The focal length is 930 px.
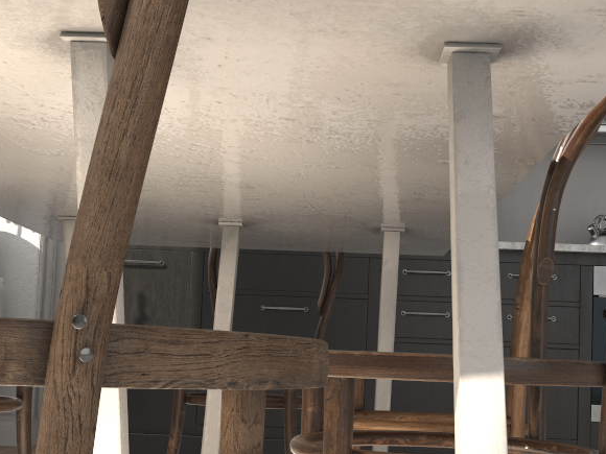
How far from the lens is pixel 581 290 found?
3712 millimetres

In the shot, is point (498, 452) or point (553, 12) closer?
point (498, 452)

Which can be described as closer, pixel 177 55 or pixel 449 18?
pixel 449 18

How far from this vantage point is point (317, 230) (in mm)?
2209

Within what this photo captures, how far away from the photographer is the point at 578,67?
967mm

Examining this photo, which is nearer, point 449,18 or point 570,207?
point 449,18

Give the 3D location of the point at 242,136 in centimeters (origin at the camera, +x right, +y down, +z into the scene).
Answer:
(-8, -13, 132)

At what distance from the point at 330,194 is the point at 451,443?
58 cm

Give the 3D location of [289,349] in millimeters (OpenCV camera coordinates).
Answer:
(-7, 66, 499)

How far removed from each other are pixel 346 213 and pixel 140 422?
2068 millimetres

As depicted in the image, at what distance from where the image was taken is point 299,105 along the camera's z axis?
3.78ft

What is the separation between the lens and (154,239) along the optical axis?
251 centimetres

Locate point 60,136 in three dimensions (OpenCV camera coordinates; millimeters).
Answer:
(-353, -131, 1362)

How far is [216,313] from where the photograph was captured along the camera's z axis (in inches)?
80.2

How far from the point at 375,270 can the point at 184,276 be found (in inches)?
30.7

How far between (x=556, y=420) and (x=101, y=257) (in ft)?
11.5

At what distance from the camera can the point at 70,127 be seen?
1.31m

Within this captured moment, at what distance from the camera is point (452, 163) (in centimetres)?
87

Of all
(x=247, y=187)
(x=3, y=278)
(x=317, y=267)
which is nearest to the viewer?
(x=247, y=187)

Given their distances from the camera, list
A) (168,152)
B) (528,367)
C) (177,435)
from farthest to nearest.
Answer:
1. (177,435)
2. (168,152)
3. (528,367)

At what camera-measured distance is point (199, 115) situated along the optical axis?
47.8 inches

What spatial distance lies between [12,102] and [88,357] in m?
0.88

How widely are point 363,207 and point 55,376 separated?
1.50 m
